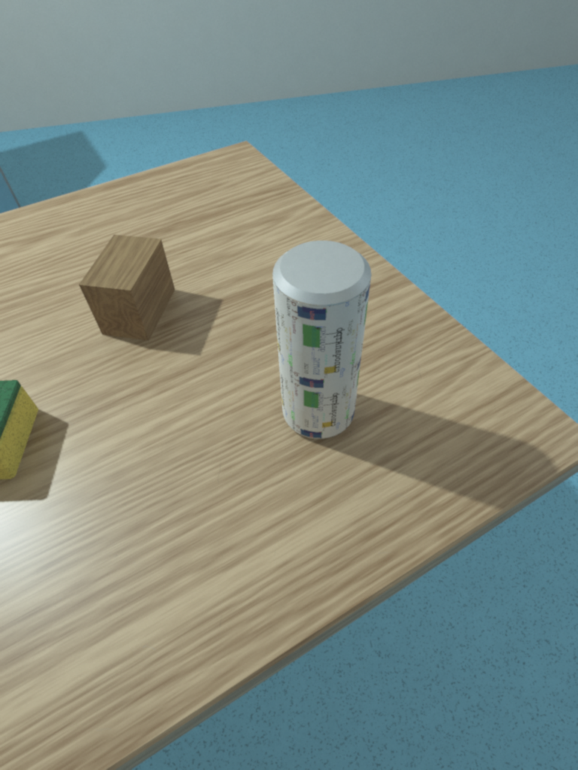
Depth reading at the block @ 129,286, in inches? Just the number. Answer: 14.9
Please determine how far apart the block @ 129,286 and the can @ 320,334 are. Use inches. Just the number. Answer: 7.3
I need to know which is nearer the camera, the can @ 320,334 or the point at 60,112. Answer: can @ 320,334
